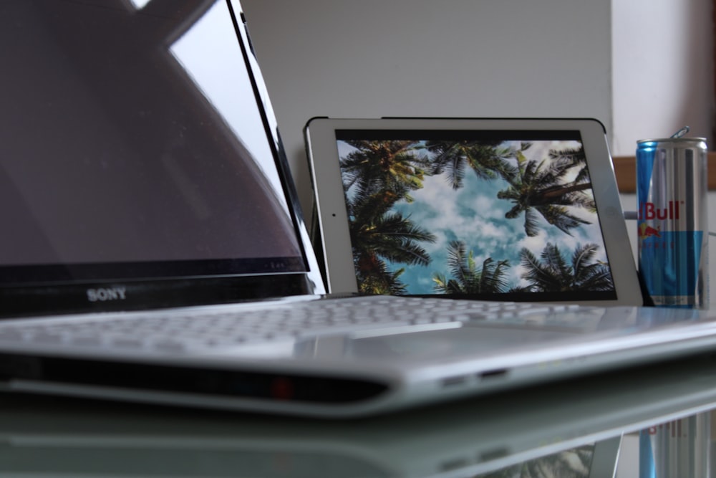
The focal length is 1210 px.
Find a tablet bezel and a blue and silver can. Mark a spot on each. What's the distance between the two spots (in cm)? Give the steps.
Tablet bezel: pixel (339, 218), depth ≈ 89.4 cm
Blue and silver can: pixel (674, 221), depth ≈ 90.0 cm
Difference across the image ≈ 24.8 cm
Depth difference = 90.0 - 89.4 = 0.6 cm
Straight-line distance = √(difference across the image² + depth difference²) = √(24.8² + 0.6²) = 24.8 cm
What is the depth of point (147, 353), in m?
0.518
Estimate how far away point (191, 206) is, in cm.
72.1
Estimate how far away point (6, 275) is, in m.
0.633
